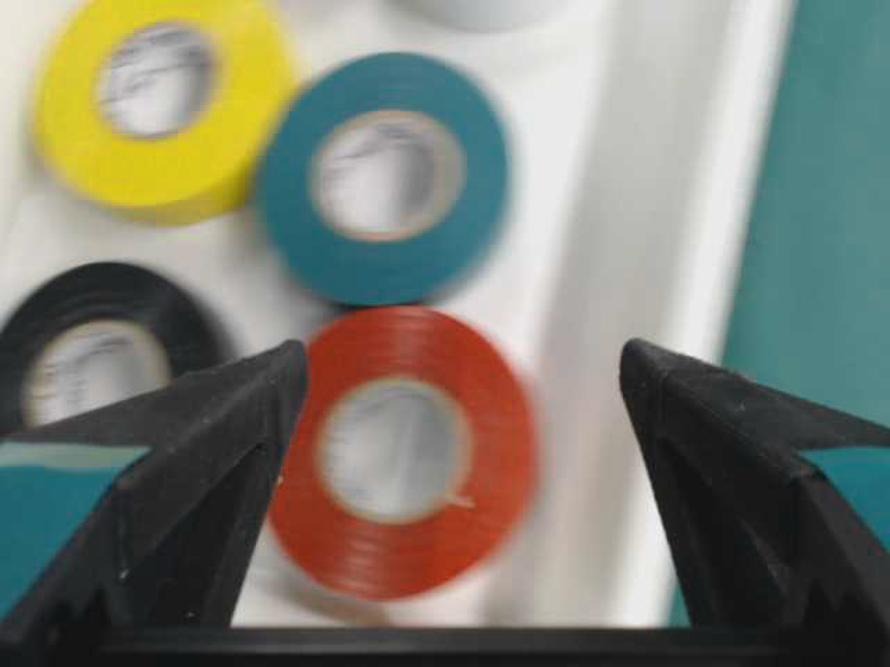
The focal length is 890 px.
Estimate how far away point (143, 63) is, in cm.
25.3
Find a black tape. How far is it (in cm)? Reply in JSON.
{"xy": [106, 291], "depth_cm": 24.0}
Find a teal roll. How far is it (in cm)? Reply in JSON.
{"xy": [409, 100], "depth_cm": 23.9}
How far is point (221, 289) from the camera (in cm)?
25.6
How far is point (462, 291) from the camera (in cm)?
24.6
